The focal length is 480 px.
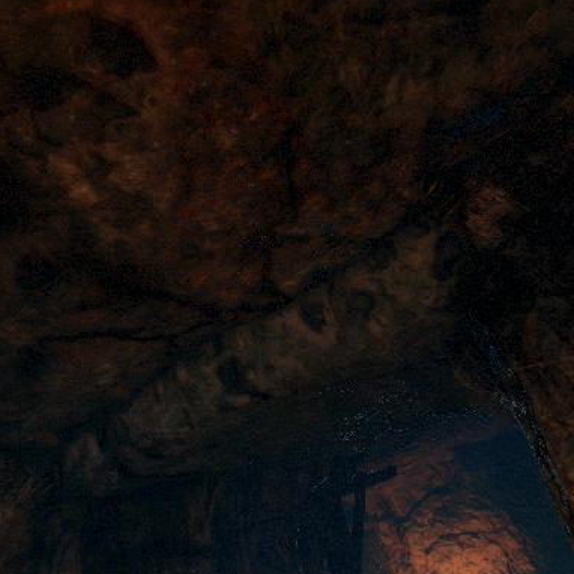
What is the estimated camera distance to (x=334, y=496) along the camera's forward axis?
9191 millimetres

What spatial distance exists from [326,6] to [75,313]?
3.33 m

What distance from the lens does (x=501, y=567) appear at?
463 inches

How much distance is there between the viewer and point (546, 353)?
3.70 m

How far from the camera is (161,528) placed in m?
6.81

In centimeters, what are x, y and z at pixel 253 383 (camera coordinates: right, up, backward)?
(-36, -105, -546)

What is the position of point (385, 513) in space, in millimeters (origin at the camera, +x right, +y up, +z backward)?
(2692, -6041, -13429)

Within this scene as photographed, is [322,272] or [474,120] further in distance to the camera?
[322,272]

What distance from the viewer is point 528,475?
12.1m

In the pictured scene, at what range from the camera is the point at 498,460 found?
1238 cm

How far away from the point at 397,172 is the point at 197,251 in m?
1.79

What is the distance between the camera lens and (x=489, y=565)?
39.2ft

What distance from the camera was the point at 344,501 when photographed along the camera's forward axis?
12929mm

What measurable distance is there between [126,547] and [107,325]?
3.49 m

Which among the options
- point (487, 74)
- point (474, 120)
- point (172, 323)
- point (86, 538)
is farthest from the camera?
point (86, 538)

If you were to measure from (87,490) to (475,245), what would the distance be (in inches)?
220

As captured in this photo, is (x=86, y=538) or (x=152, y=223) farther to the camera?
(x=86, y=538)

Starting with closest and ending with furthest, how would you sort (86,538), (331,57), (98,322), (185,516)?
(331,57), (98,322), (86,538), (185,516)

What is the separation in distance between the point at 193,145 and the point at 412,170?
1.78 meters

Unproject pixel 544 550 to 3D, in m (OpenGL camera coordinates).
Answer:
(5.93, -5.99, -11.28)

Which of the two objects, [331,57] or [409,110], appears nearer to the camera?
[331,57]

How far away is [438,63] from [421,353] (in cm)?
312

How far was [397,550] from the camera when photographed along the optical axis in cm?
1321
